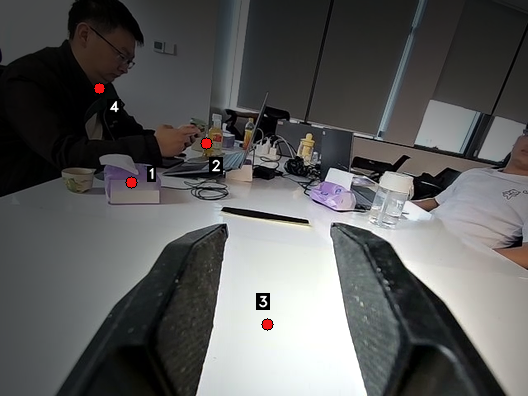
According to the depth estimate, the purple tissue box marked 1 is 51.9cm from the camera.
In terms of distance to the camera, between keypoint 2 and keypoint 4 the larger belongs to keypoint 2.
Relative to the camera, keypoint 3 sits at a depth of 29.9cm.
